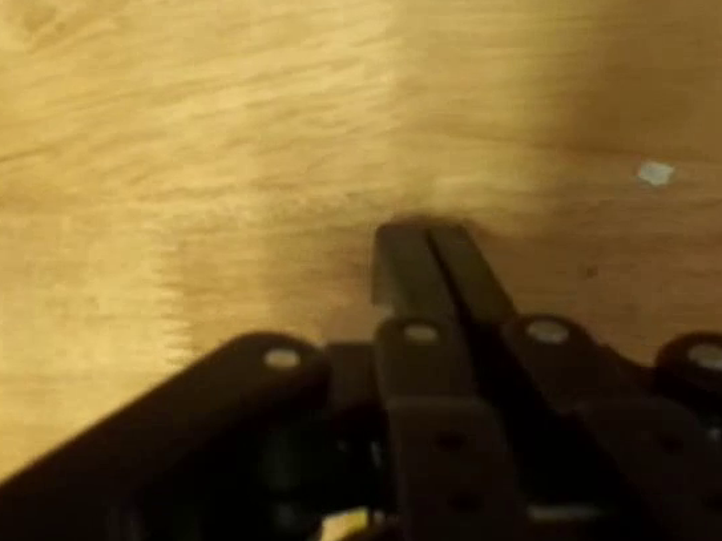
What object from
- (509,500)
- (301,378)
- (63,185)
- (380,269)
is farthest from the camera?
(63,185)

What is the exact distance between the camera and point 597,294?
173 mm

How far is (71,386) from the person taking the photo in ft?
0.648

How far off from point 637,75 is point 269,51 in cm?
6.0

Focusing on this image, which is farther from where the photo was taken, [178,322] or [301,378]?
[178,322]

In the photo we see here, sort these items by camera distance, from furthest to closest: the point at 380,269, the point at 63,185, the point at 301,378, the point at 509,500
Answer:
the point at 63,185
the point at 380,269
the point at 301,378
the point at 509,500

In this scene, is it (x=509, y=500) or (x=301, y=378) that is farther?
(x=301, y=378)

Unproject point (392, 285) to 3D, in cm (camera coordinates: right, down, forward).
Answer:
(0.5, 0.2, 15.0)

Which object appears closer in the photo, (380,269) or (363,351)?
(363,351)

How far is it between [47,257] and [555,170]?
9.7 centimetres

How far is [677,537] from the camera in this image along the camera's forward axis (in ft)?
0.291

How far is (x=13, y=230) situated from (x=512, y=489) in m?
0.126

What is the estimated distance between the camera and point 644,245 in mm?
168

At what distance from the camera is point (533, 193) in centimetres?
16.8

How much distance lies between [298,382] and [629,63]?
3.11 inches

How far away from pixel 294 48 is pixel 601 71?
0.164ft

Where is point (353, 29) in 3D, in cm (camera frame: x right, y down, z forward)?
(-0.1, -4.0, 16.1)

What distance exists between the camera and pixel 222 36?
0.165 meters

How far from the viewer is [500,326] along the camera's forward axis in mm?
133

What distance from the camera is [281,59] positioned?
0.542 feet

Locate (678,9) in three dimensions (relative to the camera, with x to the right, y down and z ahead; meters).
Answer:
(0.048, -0.040, 0.153)

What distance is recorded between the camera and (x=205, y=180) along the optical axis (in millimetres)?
176
